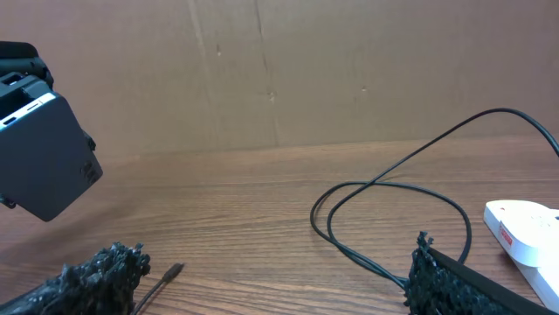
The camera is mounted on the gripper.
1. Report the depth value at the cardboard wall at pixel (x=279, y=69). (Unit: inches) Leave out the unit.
23.4
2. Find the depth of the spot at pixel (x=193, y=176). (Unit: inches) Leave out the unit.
23.6
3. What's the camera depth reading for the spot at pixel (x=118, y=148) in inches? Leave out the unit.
30.8
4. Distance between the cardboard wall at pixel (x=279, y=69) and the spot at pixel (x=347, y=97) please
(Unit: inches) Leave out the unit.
6.0
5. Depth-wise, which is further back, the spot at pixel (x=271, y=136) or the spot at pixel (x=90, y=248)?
spot at pixel (x=271, y=136)
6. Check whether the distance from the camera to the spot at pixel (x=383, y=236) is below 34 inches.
Yes
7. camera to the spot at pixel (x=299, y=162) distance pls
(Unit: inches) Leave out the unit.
22.9
